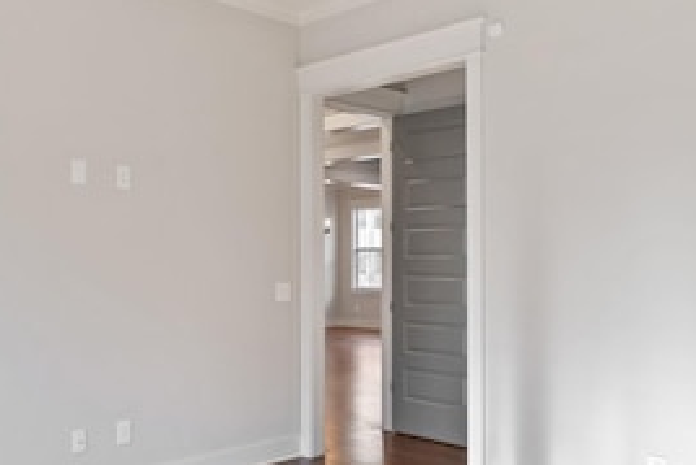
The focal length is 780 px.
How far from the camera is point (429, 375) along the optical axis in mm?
5842

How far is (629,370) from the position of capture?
147 inches

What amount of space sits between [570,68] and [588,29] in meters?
0.19

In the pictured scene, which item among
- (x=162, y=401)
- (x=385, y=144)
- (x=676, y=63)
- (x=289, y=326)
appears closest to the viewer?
(x=676, y=63)

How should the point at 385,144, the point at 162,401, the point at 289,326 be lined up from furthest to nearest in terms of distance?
the point at 385,144 → the point at 289,326 → the point at 162,401

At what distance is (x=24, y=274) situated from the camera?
3.73 meters

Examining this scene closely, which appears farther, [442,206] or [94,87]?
[442,206]

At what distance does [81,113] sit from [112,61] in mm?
361

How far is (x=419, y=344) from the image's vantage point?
589cm

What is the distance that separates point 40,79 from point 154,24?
82 centimetres

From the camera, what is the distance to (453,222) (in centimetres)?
571

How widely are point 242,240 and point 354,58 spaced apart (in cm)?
131

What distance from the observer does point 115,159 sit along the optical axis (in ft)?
13.6

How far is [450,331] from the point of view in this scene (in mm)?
5697

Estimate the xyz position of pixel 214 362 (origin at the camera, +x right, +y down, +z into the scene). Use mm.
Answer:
(-824, 788, 4645)

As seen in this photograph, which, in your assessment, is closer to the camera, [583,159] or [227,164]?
[583,159]

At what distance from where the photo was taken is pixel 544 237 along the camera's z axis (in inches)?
159

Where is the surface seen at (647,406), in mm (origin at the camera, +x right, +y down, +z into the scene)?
(1336, 792, 3681)

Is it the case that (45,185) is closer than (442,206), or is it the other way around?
(45,185)

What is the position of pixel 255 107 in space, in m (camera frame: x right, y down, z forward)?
(-0.61, -0.79, 4.95)

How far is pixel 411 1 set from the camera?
15.2 ft

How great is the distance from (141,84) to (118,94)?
6.8 inches

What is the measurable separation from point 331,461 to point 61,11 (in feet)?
10.5
